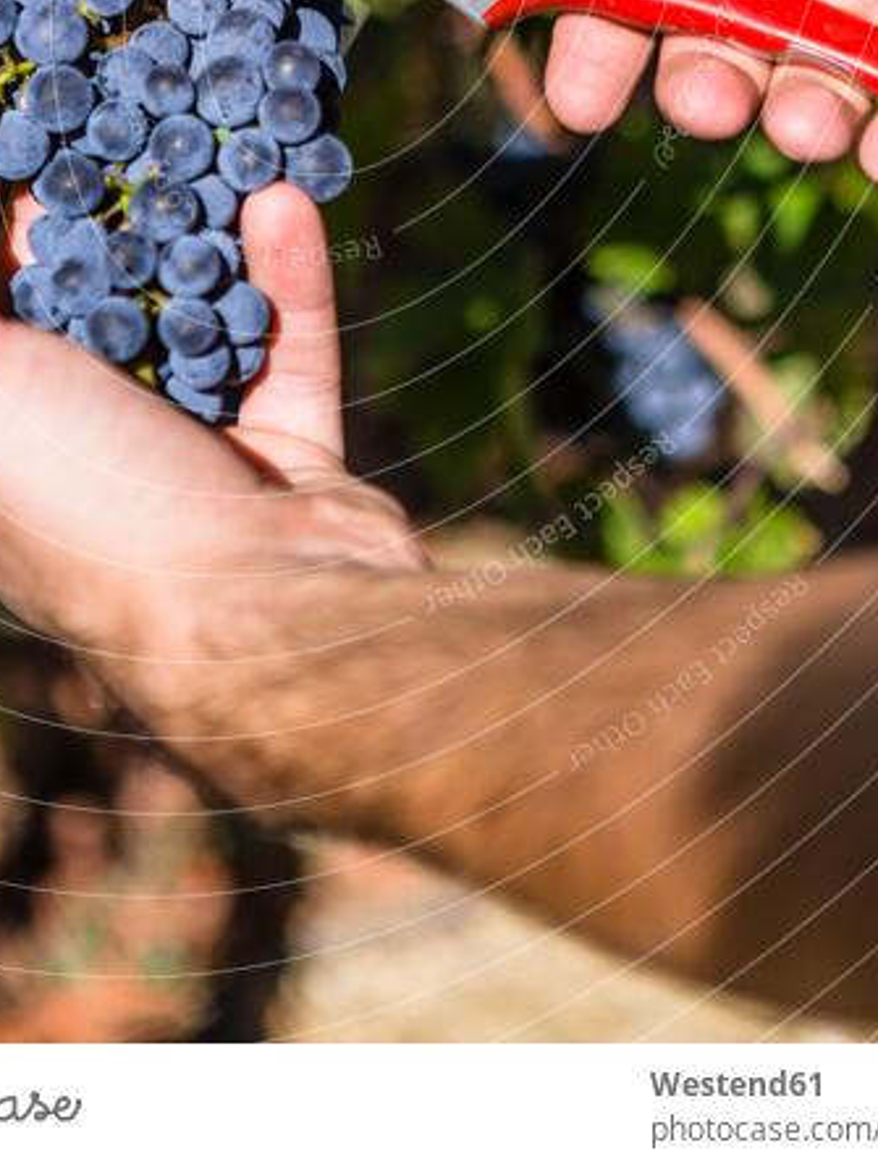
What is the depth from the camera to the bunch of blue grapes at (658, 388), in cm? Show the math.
Edge pixels: (602, 291), (709, 453)
Actual size parallel to the image plane ≈ 4.9 cm
Size in pixels = √((709 - 602)² + (453 - 291)²) = 194 px
Focal length ≈ 4600 px
Depth = focal length × actual size / size in pixels = 4600 × 4.9 / 194 = 116.2 cm
